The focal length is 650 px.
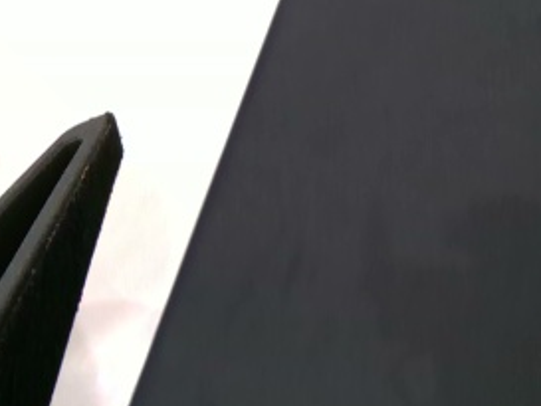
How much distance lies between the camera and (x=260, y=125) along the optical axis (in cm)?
49.0

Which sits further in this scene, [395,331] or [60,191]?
[395,331]

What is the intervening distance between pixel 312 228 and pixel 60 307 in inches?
13.74

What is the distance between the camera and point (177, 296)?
0.447m

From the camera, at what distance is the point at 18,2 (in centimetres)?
169.2

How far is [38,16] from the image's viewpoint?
5.408 feet

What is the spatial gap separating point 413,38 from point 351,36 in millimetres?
49

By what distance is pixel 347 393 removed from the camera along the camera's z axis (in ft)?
1.275

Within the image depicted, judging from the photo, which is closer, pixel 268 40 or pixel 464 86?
pixel 464 86

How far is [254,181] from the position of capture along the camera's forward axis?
0.470 metres

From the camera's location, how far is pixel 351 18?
1.686 feet

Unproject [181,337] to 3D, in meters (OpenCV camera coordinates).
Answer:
(-0.058, 0.088, 0.432)

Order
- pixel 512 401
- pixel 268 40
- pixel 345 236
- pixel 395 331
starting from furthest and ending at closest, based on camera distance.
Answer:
pixel 268 40 > pixel 345 236 > pixel 395 331 > pixel 512 401

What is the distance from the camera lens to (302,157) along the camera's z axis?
469 mm

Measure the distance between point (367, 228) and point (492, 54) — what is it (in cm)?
16.6

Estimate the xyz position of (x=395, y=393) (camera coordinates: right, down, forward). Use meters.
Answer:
(0.074, 0.111, 0.381)

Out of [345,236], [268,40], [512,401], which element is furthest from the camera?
[268,40]

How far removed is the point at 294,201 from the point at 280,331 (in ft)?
0.303

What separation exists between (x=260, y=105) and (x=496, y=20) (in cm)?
19.4

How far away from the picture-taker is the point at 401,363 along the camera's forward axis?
0.388m

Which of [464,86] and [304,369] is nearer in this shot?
[304,369]

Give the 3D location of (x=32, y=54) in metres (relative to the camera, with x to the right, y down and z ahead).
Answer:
(-0.586, -0.369, 1.600)
